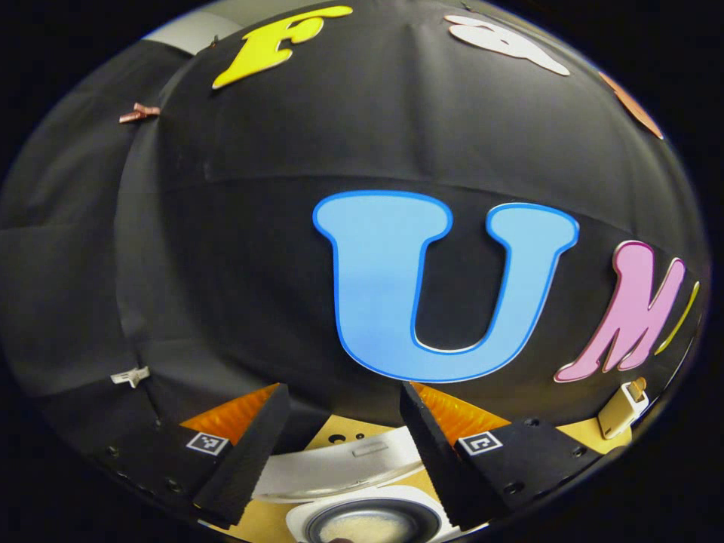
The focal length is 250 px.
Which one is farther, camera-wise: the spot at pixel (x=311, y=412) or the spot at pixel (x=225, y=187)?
spot at pixel (x=311, y=412)

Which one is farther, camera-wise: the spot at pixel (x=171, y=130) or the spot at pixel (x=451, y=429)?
spot at pixel (x=171, y=130)

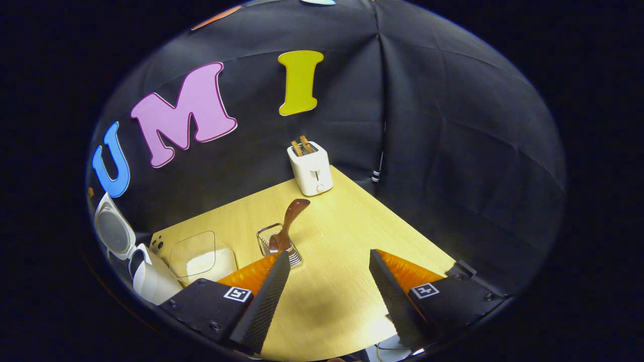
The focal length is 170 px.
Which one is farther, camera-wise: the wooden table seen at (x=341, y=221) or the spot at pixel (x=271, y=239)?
wooden table seen at (x=341, y=221)

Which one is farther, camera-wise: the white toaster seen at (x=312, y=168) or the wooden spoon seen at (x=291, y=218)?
white toaster

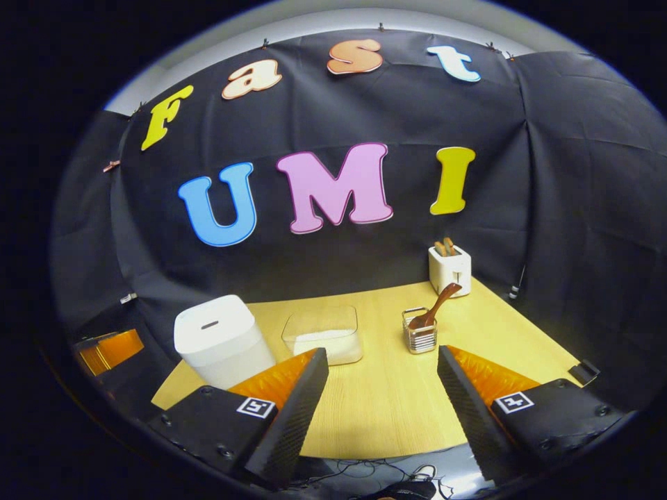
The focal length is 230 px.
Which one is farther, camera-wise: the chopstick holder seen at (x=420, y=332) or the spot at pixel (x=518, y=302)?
spot at pixel (x=518, y=302)

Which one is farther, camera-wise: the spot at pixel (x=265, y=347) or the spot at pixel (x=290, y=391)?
spot at pixel (x=265, y=347)

